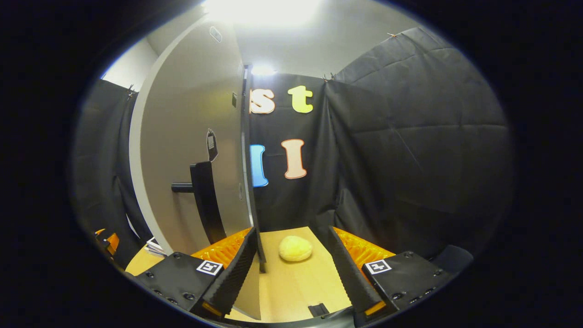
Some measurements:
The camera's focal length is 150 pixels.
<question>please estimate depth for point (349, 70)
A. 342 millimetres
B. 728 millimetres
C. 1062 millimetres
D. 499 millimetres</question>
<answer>B</answer>
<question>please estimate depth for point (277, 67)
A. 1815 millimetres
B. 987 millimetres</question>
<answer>B</answer>
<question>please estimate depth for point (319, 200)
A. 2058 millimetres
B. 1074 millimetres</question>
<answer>B</answer>
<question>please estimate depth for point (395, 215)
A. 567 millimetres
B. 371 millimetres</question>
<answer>A</answer>
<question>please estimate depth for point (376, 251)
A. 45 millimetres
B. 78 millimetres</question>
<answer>B</answer>
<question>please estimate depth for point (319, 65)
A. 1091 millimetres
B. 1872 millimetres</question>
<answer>A</answer>
